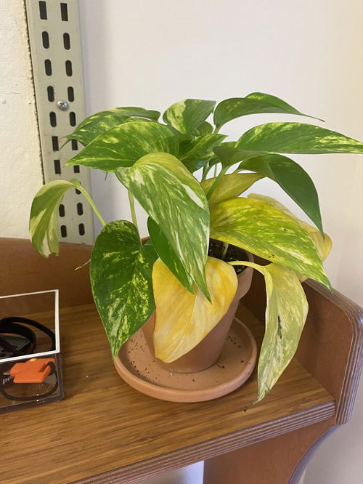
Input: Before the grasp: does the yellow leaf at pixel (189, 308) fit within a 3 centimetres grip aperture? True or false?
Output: False
